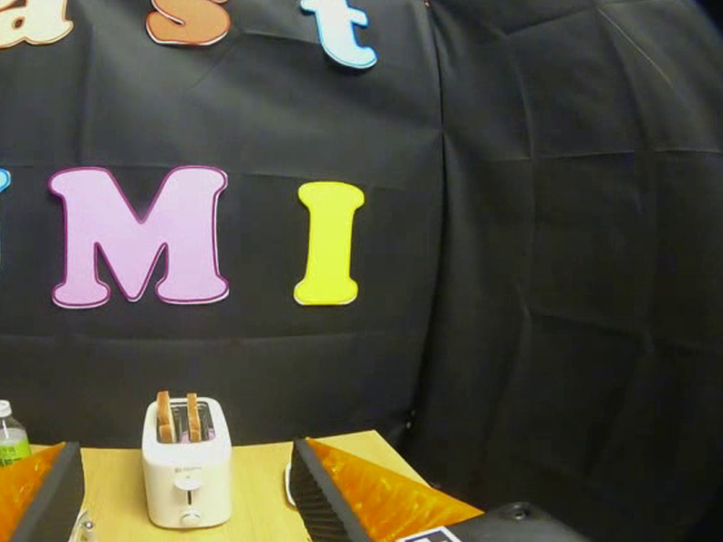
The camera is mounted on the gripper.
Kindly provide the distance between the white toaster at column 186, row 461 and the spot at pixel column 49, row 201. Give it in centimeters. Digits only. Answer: 58.3
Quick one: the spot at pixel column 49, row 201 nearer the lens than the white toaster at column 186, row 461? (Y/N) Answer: N
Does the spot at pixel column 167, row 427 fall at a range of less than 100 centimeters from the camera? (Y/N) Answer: Y
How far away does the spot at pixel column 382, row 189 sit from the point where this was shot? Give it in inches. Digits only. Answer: 39.7
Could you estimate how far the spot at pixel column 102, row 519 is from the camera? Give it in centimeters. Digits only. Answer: 42.9
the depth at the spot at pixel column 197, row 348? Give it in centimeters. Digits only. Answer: 77.6
